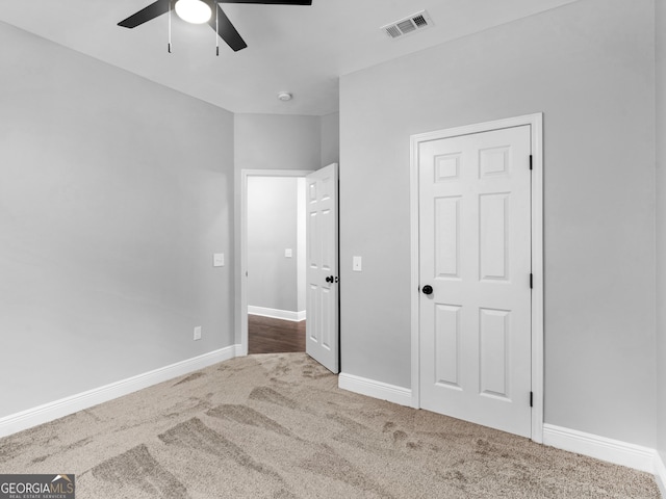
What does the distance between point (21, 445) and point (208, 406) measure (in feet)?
3.63

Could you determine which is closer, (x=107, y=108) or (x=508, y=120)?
(x=508, y=120)

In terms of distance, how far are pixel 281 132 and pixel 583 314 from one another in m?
3.26

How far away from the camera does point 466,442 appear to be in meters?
2.27

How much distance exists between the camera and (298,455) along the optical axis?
6.98 ft

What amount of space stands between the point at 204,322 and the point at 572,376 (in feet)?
10.3

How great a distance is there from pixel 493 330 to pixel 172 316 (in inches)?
108

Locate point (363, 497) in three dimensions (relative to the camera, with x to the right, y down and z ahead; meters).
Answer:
(0.15, 1.21, 1.78)

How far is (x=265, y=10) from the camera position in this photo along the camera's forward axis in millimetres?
2232

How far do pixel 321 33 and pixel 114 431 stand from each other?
3004 mm

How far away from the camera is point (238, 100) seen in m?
3.65

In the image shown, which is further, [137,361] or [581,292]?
[137,361]

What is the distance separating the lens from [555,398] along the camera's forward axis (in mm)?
2240

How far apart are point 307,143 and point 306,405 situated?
8.93 feet

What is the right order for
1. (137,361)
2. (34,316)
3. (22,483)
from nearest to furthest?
1. (22,483)
2. (34,316)
3. (137,361)

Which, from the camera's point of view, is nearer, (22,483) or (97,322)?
(22,483)

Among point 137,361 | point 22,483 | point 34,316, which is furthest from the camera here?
point 137,361

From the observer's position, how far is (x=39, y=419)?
249cm

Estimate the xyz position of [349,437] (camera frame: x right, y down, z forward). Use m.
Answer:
(0.10, 1.20, 2.33)

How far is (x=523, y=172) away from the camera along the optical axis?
2303mm

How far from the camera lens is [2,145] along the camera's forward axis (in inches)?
92.3

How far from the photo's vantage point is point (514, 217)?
7.69 feet

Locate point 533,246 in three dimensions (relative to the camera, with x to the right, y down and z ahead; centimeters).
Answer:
(125, -2, 228)
